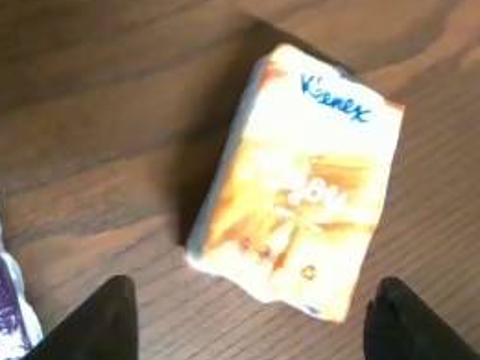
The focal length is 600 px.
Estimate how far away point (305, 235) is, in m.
0.170
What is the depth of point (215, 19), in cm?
20.1
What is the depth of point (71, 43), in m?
0.182
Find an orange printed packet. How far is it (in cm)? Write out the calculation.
Pixel: (287, 224)
Edge pixels: (260, 298), (345, 73)
Size in the image = sqrt((345 - 260)**2 + (298 - 73)**2) = 241 px
Real size ~ 7.1 cm
Depth = focal length * real size / size in the image = 600 * 7.1 / 241 = 17.7 cm
